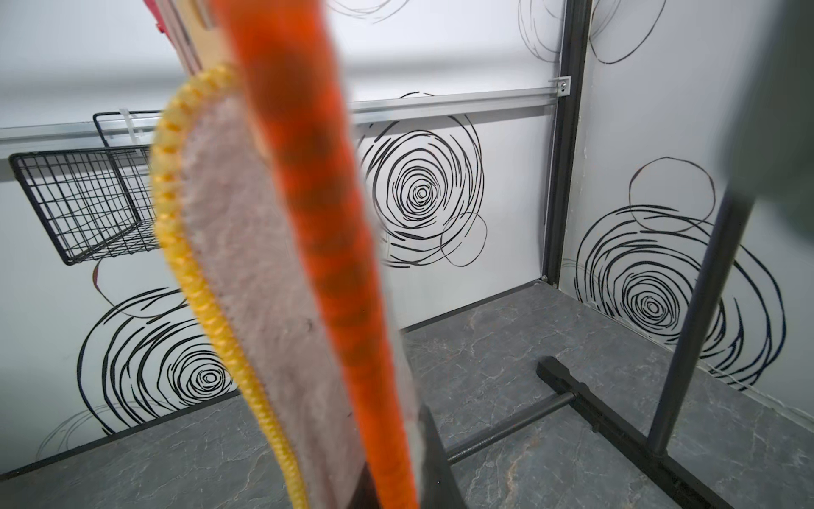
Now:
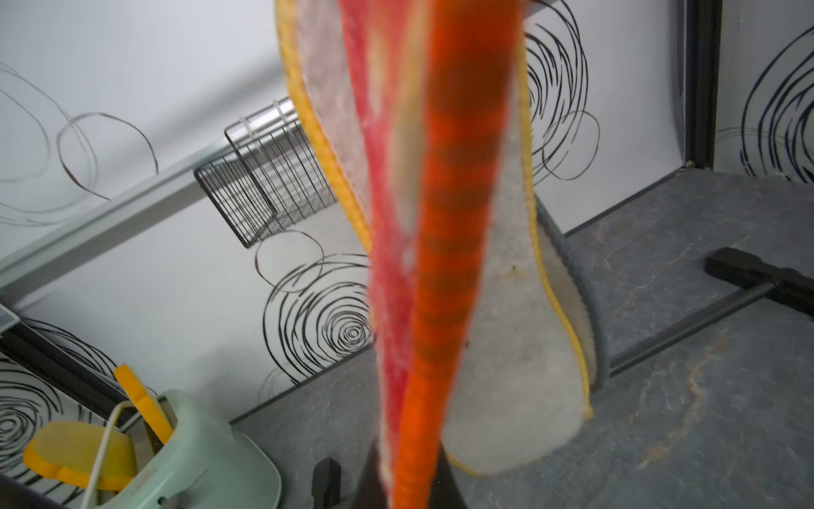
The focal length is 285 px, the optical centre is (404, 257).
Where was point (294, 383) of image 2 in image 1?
[106, 434]
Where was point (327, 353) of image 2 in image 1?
[168, 399]
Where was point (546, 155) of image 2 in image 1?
[443, 241]
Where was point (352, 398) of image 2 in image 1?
[180, 464]
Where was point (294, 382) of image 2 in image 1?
[107, 432]
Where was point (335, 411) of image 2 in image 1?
[150, 480]
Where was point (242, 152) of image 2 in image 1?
[113, 145]
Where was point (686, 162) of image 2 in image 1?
[542, 275]
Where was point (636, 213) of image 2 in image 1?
[502, 309]
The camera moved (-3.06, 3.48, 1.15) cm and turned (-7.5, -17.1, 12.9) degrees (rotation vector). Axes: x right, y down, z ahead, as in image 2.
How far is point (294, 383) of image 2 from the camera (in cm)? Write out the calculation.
Match in image 1: (106, 434)
Lens distortion: small, but non-square pixels can throw off triangulation
Depth by eye ≈ 61.4 cm
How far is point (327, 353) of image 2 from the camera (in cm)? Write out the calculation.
Match in image 1: (168, 399)
Lens distortion: small, but non-square pixels can throw off triangulation
Depth by eye ≈ 60.5 cm
